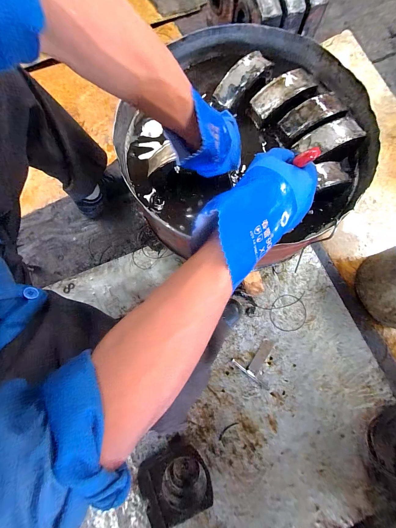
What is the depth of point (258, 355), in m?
0.794
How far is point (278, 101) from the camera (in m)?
0.535
